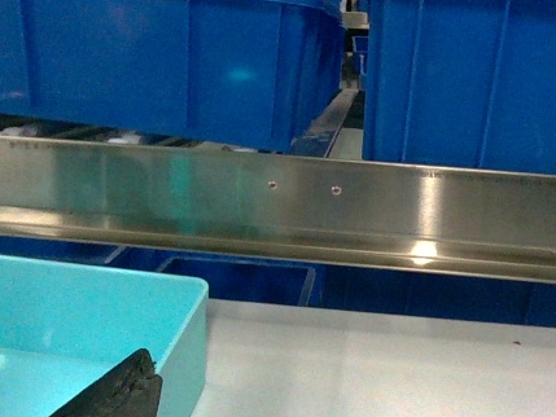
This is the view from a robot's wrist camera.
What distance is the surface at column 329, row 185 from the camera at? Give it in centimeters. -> 46.3 centimeters
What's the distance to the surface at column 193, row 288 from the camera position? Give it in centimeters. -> 41.9 centimeters
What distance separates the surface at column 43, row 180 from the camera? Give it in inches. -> 20.1 inches
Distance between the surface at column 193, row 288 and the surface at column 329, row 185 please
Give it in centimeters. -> 14.8 centimeters
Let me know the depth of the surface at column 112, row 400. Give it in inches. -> 3.2 inches
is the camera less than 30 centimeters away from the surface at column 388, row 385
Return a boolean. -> false
